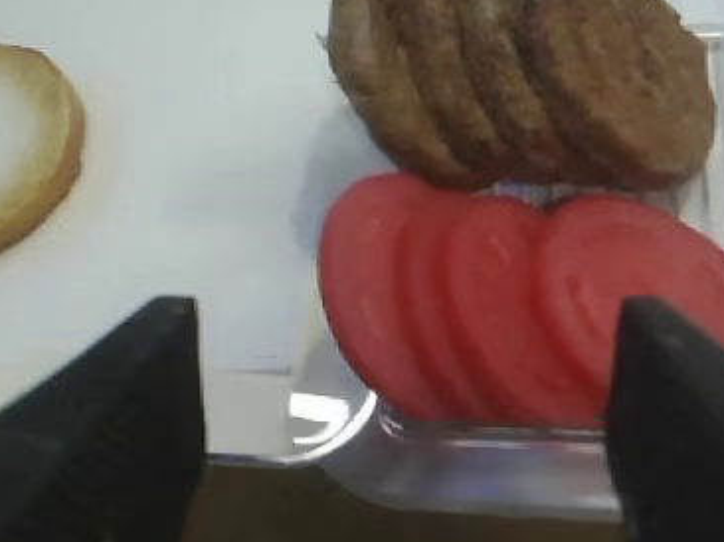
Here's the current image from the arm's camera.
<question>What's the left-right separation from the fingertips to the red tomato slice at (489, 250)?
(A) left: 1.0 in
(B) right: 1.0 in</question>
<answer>(B)</answer>
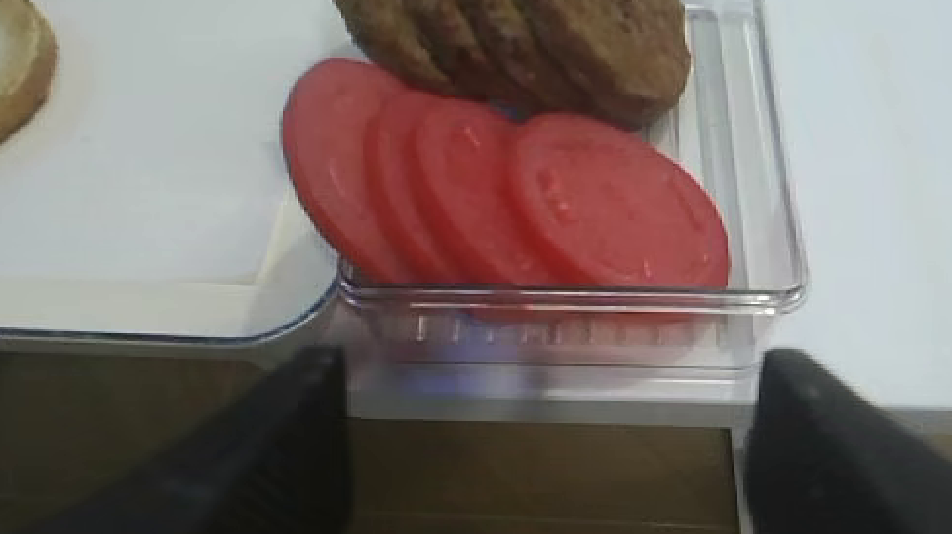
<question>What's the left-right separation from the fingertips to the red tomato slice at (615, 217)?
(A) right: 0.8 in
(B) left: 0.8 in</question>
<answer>(A)</answer>
